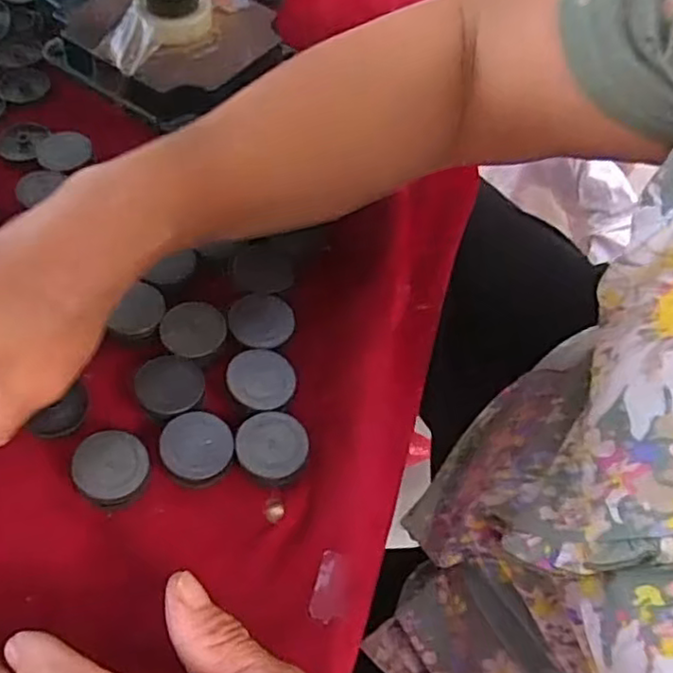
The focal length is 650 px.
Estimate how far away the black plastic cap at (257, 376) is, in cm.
31.2
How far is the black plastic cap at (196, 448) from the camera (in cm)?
29.9
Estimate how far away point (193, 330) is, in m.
0.327
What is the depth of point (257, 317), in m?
0.327
